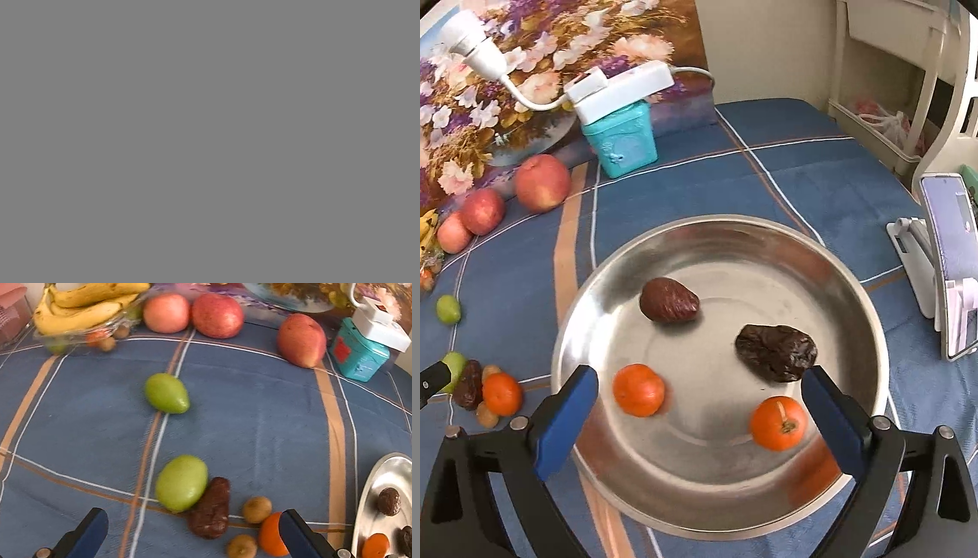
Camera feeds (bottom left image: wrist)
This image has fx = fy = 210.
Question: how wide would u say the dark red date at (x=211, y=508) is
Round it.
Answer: Approximately 3 centimetres.

